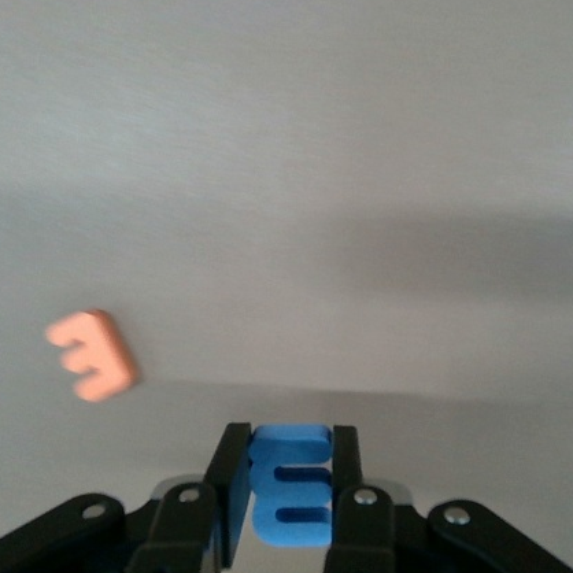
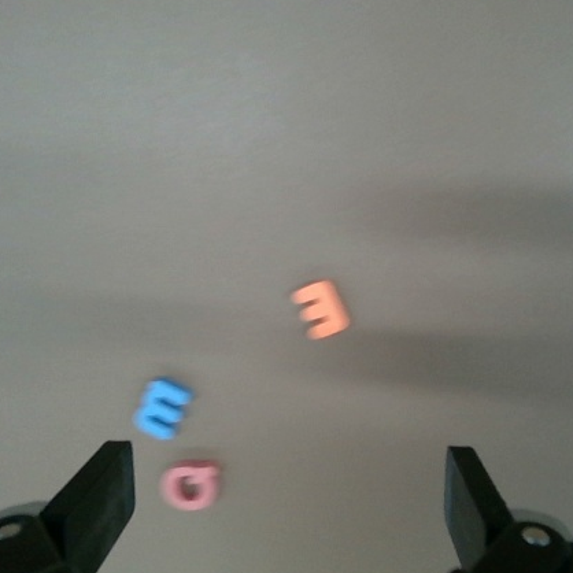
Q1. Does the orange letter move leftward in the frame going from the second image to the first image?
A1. Yes.

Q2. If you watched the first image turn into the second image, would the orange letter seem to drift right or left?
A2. Right.

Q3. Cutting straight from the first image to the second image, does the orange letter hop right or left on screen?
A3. Right.

